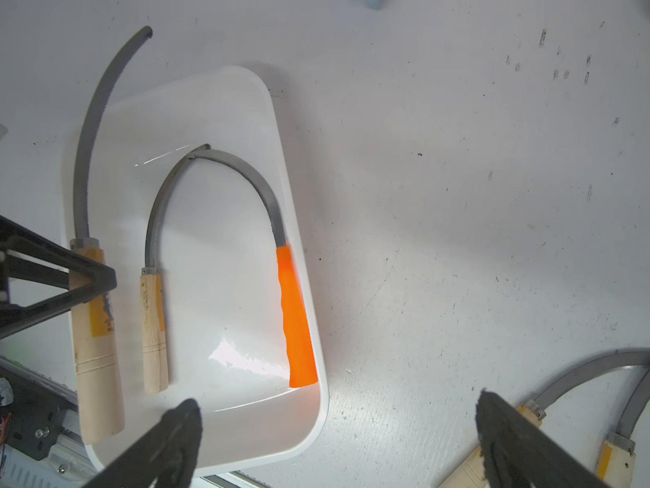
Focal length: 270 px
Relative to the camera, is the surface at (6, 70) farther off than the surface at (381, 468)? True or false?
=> True
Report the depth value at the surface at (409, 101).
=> The camera is 32.0 cm from the surface at (409, 101).
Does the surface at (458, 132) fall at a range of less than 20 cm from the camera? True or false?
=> False
